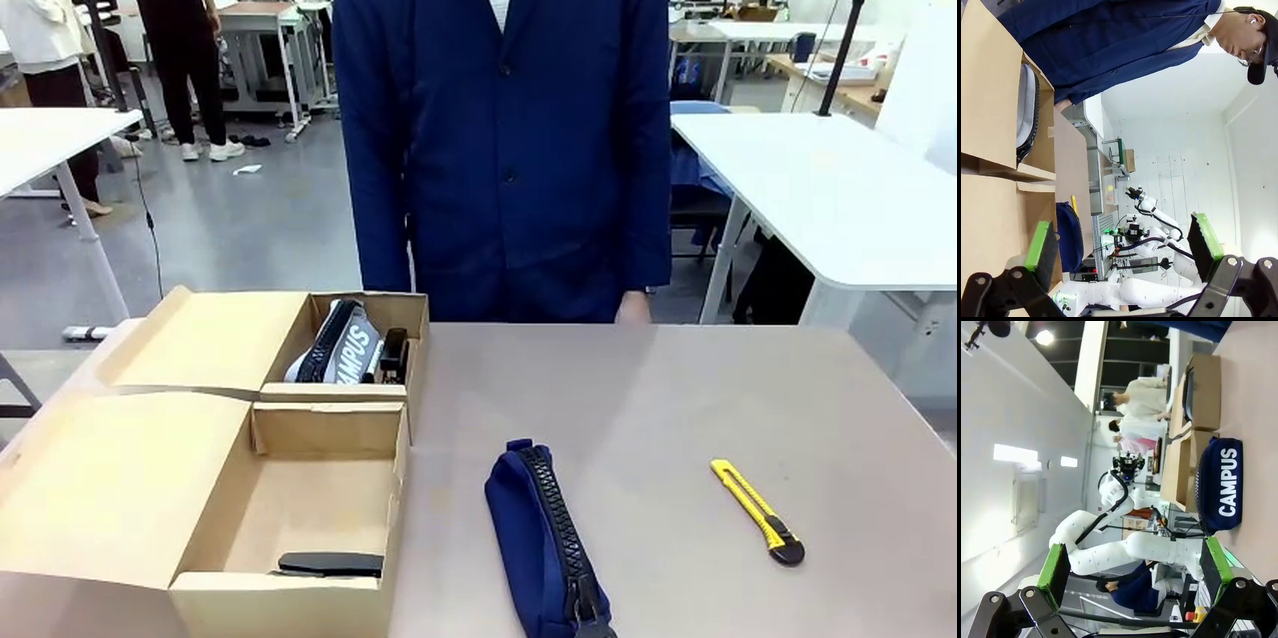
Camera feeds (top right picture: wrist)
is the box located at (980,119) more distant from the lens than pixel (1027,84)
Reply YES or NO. NO
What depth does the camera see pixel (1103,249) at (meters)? 1.988 m from the camera.
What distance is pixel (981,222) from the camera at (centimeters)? It's 24.4 cm away.
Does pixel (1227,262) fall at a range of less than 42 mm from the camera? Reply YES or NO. NO
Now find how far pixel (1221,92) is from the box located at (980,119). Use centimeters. Around 345.7 cm.
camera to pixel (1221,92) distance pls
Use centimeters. About 317.6 cm from the camera.
